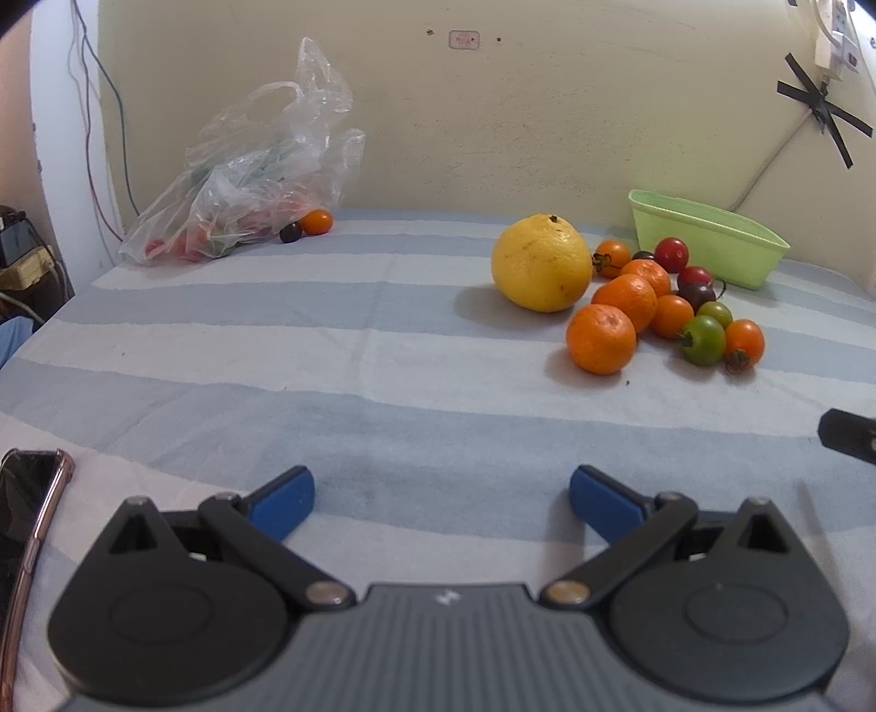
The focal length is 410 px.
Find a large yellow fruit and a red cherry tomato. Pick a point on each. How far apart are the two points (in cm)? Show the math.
Large yellow fruit: at (542, 263), depth ~ 22.0 cm
Red cherry tomato: at (670, 253), depth ~ 26.3 cm
Difference across the image ~ 11.8 cm
Depth difference = 26.3 - 22.0 = 4.3 cm
Straight-line distance = sqrt(difference across the image**2 + depth difference**2) = sqrt(11.8**2 + 4.3**2) = 12.6 cm
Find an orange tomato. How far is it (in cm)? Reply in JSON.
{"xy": [315, 223], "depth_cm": 37.6}
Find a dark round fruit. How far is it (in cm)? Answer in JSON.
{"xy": [290, 233], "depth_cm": 36.0}
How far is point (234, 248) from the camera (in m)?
0.350
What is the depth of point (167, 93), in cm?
35.2
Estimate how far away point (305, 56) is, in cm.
33.0
